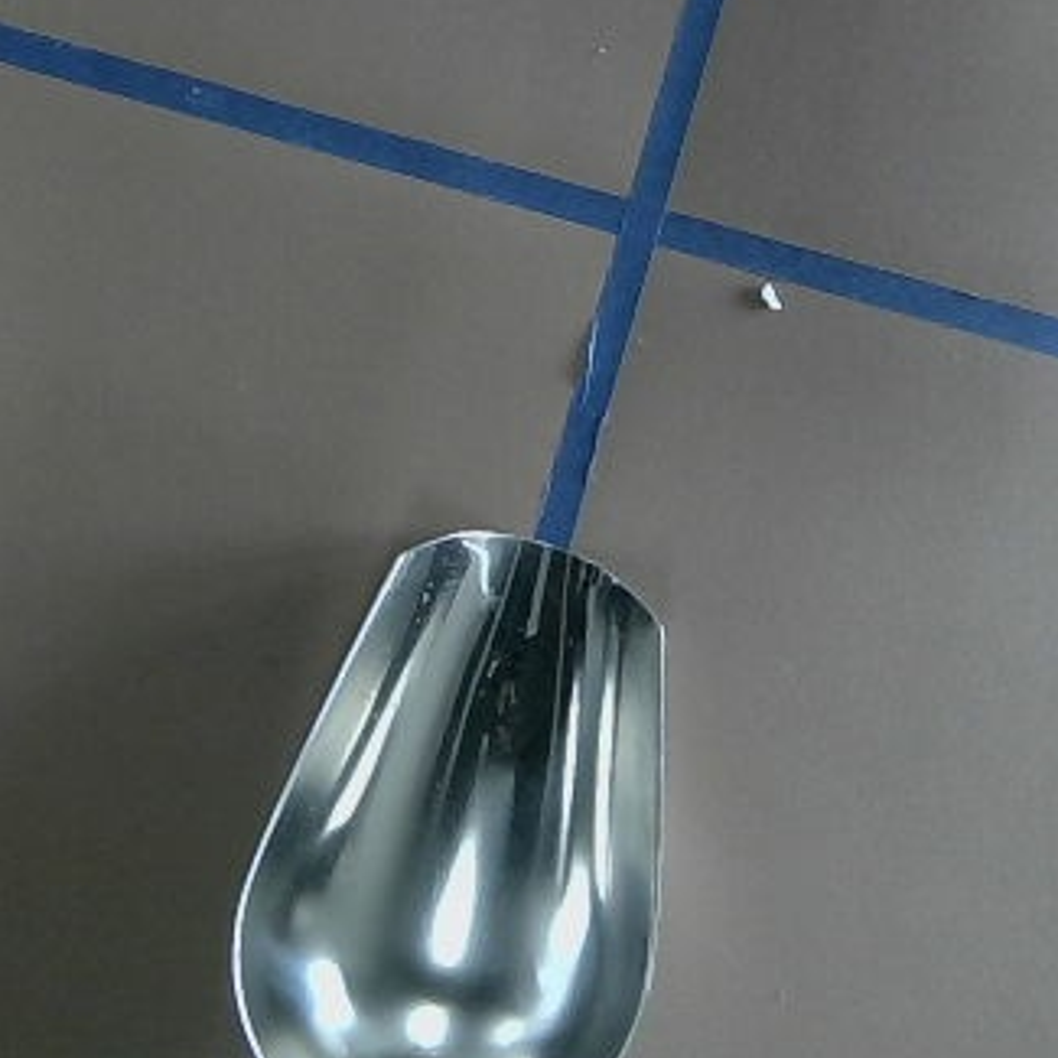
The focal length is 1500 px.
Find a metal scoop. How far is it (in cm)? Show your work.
Pixel: (444, 922)
Opposite edges: (242, 891), (655, 891)
Size in pixels = 655 − 242 = 413 px
Physical size ≈ 10.0 cm
Distance from the camera = focal length × physical size / size in pixels = 1500 × 10.0 / 413 = 36.3 cm
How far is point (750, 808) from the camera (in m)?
0.395
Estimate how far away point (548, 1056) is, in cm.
35.4
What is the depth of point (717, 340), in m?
0.401
